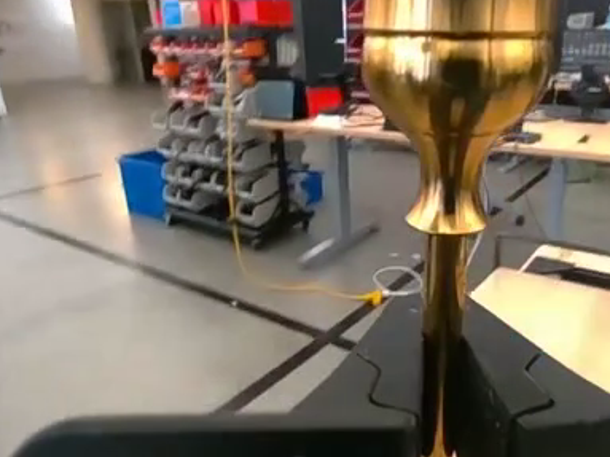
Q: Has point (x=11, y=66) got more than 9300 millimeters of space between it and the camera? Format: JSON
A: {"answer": false}
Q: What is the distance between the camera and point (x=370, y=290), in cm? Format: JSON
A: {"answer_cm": 246.2}
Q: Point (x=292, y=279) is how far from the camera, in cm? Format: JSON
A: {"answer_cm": 263.3}
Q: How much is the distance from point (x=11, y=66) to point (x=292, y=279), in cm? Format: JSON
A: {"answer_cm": 497.3}
